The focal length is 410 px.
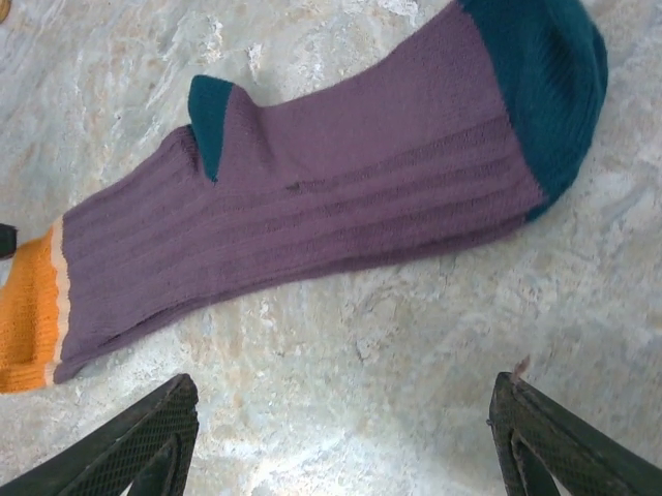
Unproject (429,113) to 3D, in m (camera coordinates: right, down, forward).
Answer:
(0.034, -0.048, 0.143)

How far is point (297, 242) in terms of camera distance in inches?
6.21

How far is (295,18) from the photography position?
195 millimetres

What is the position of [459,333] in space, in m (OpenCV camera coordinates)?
(0.041, 0.028, 0.132)

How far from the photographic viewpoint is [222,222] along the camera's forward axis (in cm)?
17.7

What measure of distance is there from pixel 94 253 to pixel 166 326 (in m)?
0.066

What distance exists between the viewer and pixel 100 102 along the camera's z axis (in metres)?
0.266

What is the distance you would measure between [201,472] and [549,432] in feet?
0.499

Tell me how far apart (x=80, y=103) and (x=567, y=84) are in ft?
0.981

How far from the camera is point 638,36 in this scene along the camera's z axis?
12.4 centimetres

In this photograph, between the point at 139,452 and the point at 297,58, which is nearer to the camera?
the point at 139,452

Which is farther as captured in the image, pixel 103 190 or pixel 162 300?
pixel 103 190

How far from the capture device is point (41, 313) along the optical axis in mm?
231

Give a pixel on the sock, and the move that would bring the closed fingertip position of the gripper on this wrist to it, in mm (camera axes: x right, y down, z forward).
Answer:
(310, 196), offset (-11, -55, 64)

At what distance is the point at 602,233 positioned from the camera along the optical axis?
11.9 centimetres

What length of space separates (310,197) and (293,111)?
0.042 meters

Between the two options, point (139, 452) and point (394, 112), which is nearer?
point (139, 452)

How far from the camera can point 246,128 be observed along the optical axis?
170 millimetres
